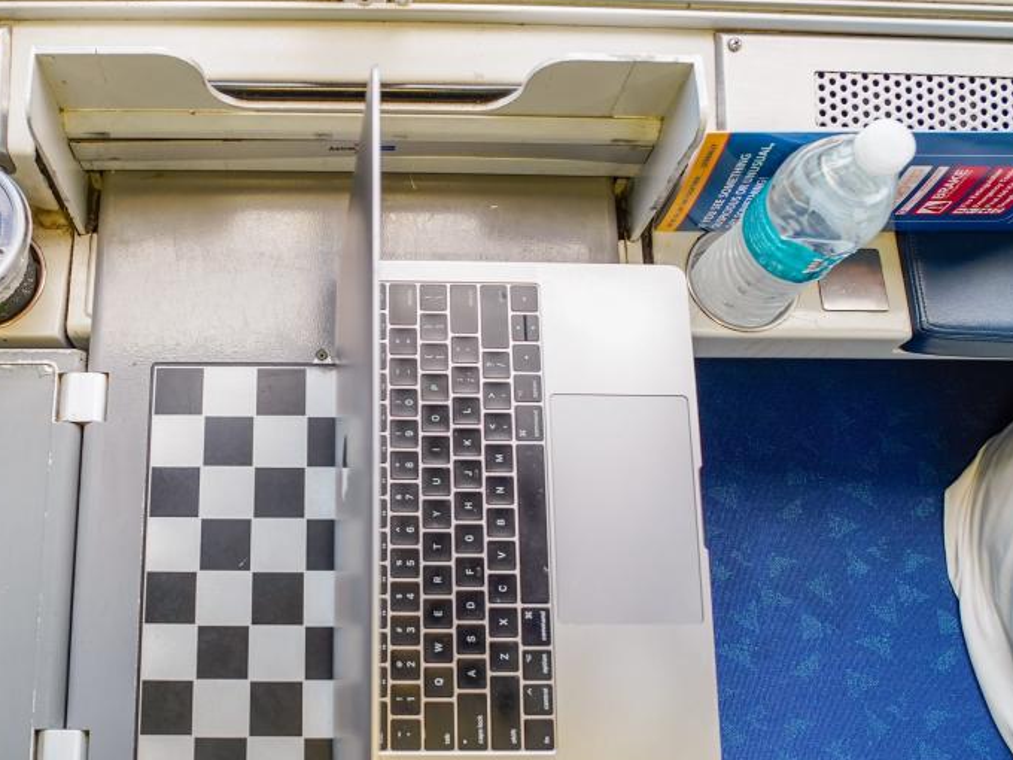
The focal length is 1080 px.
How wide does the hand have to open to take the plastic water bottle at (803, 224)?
2.3 inches
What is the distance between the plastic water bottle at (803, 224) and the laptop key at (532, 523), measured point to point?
9.1 inches
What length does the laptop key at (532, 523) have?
3.7 inches
